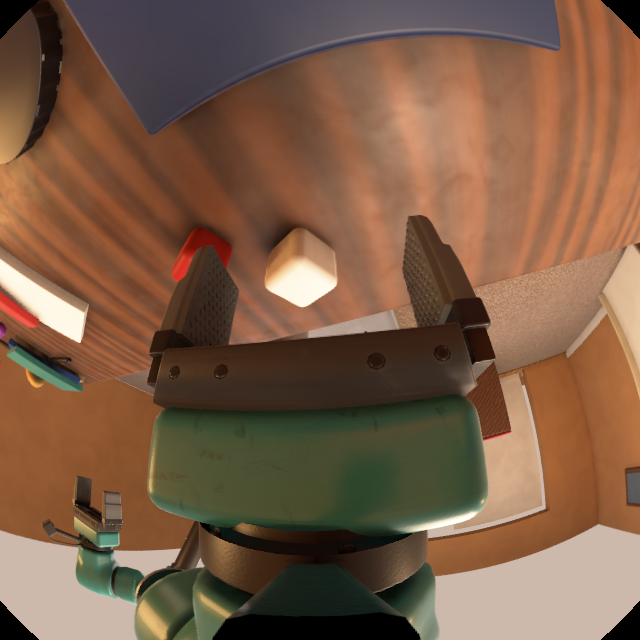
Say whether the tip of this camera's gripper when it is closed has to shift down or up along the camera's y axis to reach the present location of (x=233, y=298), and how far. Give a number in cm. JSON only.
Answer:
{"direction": "down", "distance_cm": 2.1}

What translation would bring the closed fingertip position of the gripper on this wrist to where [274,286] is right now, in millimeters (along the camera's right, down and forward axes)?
(-30, 8, 63)

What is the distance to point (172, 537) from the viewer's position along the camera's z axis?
2678mm

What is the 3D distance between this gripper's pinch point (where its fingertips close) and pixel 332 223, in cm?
8.2

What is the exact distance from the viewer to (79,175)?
0.398ft

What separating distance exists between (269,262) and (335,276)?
55 mm

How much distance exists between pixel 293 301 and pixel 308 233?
56 mm

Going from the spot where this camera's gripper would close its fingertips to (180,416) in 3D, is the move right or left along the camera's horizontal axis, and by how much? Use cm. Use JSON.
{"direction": "left", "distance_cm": 3.6}

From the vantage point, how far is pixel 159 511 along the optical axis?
2.74 meters

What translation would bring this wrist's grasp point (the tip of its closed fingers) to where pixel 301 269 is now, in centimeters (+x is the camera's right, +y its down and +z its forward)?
(-0.9, -0.2, 4.9)

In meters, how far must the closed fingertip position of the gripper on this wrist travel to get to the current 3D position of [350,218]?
0.08

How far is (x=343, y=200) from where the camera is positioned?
0.579 feet

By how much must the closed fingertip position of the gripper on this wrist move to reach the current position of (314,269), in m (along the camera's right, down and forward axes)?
(0.000, -0.003, 0.053)

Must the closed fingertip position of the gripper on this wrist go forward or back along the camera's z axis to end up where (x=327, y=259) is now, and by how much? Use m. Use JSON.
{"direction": "forward", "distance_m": 0.068}

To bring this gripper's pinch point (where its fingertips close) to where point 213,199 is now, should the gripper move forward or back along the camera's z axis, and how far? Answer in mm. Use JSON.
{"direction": "forward", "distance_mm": 42}

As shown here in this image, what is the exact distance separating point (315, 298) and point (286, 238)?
5.3 cm

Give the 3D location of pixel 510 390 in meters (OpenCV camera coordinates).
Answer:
(2.748, 1.017, 2.892)

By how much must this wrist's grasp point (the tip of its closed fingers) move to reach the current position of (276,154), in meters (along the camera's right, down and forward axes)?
(-0.025, -0.077, 0.017)

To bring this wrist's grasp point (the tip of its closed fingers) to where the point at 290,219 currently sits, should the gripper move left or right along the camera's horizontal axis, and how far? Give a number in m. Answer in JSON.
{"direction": "left", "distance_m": 0.019}

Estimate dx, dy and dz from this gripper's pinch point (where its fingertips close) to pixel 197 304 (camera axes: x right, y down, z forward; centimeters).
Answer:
(-4.8, 2.6, -2.6)
